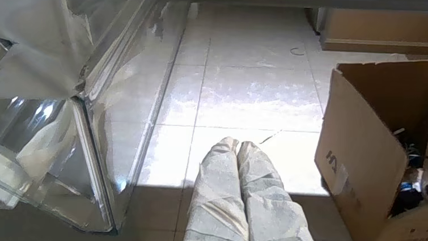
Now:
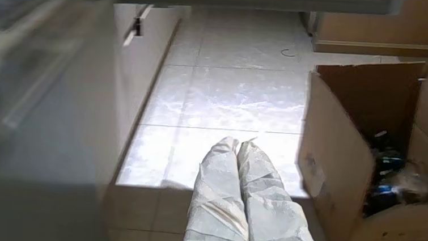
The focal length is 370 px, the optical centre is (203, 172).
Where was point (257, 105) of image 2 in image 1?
[271, 104]
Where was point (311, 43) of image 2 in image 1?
[319, 41]
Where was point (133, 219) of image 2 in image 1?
[156, 219]
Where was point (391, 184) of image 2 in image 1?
[411, 181]
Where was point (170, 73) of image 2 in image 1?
[182, 72]
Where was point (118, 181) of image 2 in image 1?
[138, 182]
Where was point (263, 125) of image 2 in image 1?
[279, 124]
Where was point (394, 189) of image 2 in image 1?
[415, 186]
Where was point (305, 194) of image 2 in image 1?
[325, 191]
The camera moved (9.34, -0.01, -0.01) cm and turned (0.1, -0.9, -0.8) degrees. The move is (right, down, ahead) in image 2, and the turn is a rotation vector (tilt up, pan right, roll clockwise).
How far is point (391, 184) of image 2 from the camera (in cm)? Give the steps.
Same point in image 1: (411, 181)
Lens distortion: small
Corrected for the turn = (411, 181) rotated by (-0.1, 0.9, 0.8) degrees = (419, 185)
Parallax in x = 419 - 391 = 28 px
Pixels from centre = 419 - 203 = 216 px
Depth = (focal length × move right - pixels from centre × move ahead) / parallax = (370 × 9.34 - 216 × (-0.01)) / 28 = (3455.8 - (-2.16)) / 28 = 3457.96 / 28 = 123.5 cm
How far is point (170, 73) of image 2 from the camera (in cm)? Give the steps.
Same point in image 1: (182, 72)
Lens distortion: small
Corrected for the turn = (182, 72) rotated by (-0.1, 0.9, 0.8) degrees = (189, 73)
Parallax in x = 189 - 170 = 19 px
Pixels from centre = 189 - 203 = -14 px
Depth = (focal length × move right - pixels from centre × move ahead) / parallax = (370 × 9.34 - (-14) × (-0.01)) / 19 = (3455.8 - 0.14) / 19 = 3455.66 / 19 = 181.9 cm
